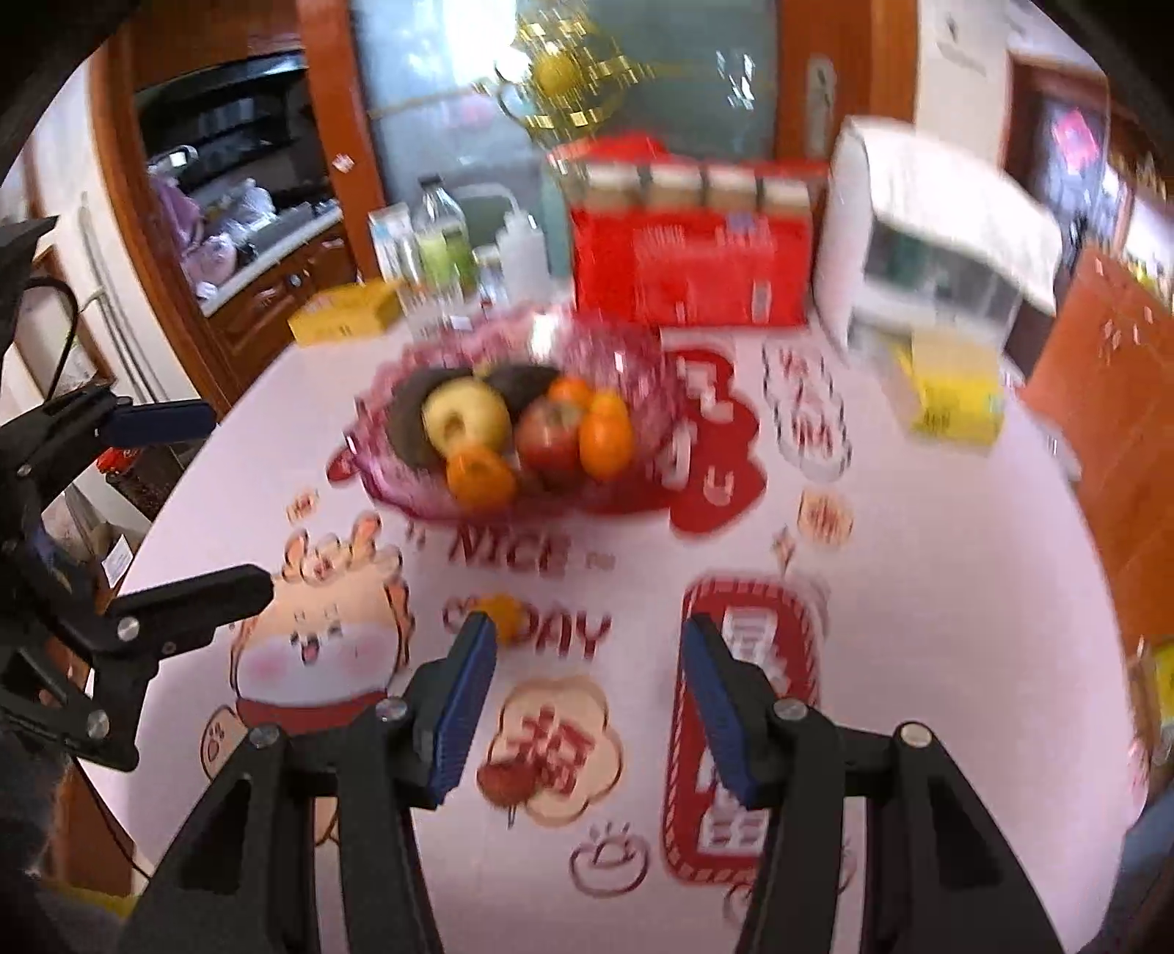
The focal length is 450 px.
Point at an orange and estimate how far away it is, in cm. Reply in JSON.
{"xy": [483, 481], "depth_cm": 27.9}
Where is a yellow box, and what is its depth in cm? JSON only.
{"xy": [340, 312], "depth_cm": 53.0}
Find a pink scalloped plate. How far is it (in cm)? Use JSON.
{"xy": [621, 359], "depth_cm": 39.1}
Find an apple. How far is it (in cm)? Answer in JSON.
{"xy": [462, 412], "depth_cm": 33.4}
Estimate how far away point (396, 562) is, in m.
0.325
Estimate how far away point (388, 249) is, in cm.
57.6
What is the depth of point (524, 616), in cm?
29.5
